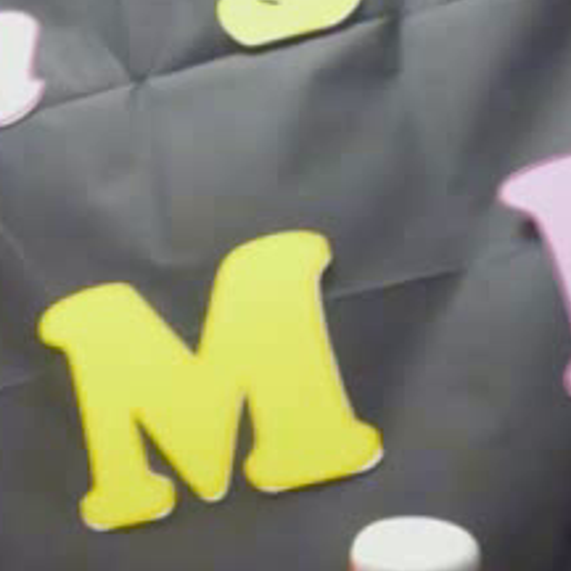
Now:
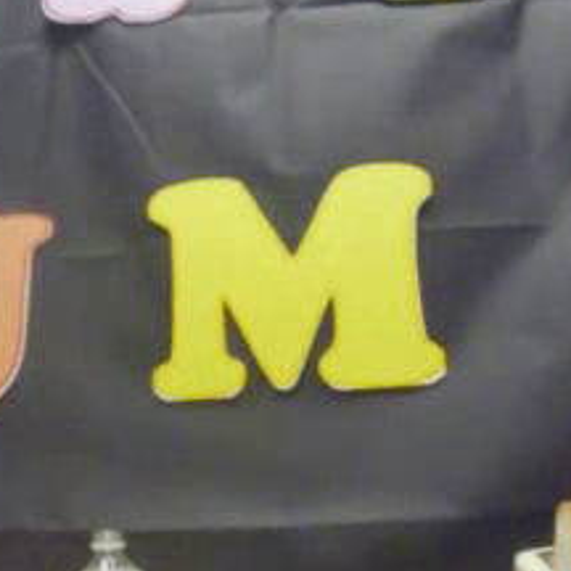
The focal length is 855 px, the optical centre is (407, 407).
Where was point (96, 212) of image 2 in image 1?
out of view
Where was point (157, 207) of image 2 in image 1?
[49, 326]
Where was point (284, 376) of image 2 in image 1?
[212, 486]
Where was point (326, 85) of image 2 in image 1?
[198, 159]
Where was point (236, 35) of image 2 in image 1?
[98, 121]
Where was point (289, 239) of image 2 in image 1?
[188, 337]
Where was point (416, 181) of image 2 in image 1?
[311, 247]
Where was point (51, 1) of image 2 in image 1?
out of view
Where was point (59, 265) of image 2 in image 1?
out of view
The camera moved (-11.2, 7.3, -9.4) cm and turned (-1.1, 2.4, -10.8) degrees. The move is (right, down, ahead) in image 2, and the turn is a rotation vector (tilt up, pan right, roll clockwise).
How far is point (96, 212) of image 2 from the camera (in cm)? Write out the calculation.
In image 1: out of view, so can't triangulate
Estimated depth ≈ 98.4 cm
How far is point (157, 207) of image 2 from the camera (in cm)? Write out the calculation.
In image 1: (49, 326)
Lens distortion: too large to triangulate
Estimated depth ≈ 98.6 cm
